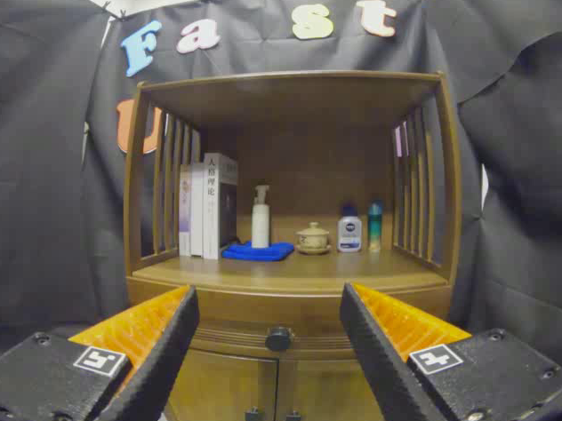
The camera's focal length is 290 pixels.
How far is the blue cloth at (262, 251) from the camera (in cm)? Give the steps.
True size ≈ 15.9 cm
Edges: (223, 251), (292, 251)
Apparent size = 292 − 223 = 69 px
Depth = focal length × true size / apparent size = 290 × 15.9 / 69 = 66.8 cm
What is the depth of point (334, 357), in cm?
34.8
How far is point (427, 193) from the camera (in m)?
0.498
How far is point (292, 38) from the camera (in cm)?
127.1
